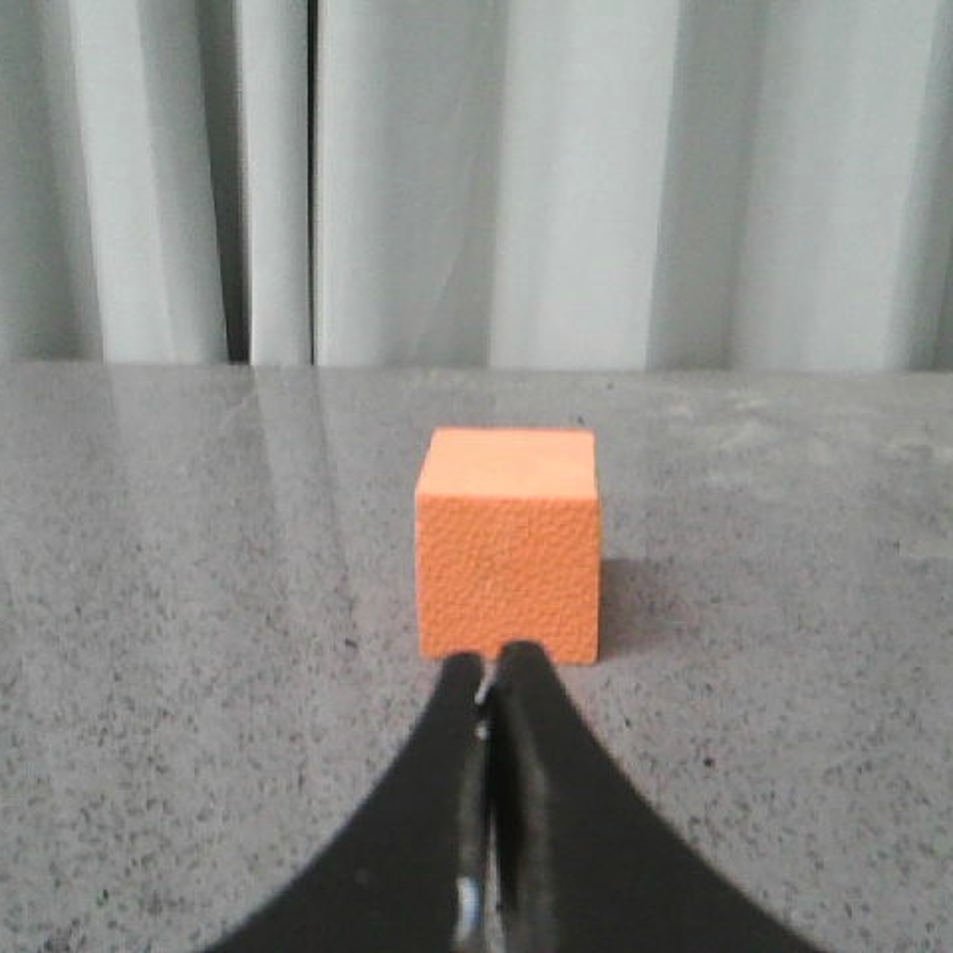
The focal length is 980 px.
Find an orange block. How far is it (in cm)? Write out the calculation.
Pixel: (507, 497)
Endpoints: (417, 545), (600, 545)
Span in pixels = 600 − 417 = 183 px
Real span ≈ 5.8 cm
Distance from the camera = focal length × real span / span in pixels = 980 × 5.8 / 183 = 31.1 cm
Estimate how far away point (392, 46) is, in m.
0.600
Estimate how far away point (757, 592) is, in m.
0.369
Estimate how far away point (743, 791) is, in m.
0.264
